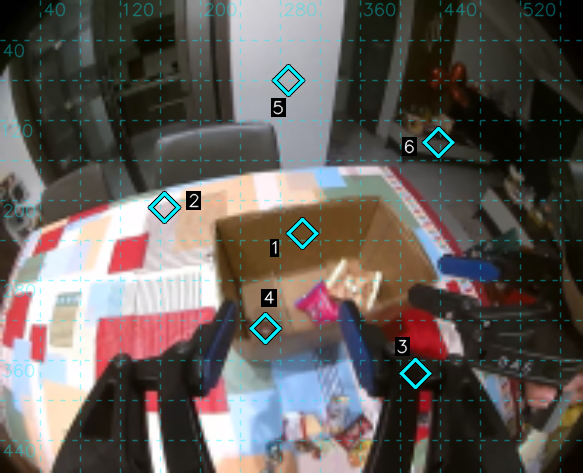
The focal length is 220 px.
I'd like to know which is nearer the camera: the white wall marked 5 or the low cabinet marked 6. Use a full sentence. Of the white wall marked 5 and the low cabinet marked 6, the one in front from the camera's view is the white wall.
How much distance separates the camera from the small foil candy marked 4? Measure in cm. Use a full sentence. By my estimate, the small foil candy marked 4 is 31.8 cm from the camera.
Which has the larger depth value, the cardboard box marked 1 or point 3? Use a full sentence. Of the cardboard box marked 1 and point 3, the one with the larger depth is the cardboard box marked 1.
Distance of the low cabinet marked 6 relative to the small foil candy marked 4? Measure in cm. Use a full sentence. In the real scene, the small foil candy marked 4 and the low cabinet marked 6 are separated by 258.0 cm, point to point.
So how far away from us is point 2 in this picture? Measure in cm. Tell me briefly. Point 2 appears at a camera distance of 48.7 cm.
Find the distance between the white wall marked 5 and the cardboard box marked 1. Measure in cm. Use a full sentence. The actual distance between the white wall marked 5 and the cardboard box marked 1 is close to 111.2 cm.
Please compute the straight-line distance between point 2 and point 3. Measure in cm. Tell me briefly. Point 2 and point 3 are 57.1 cm apart.
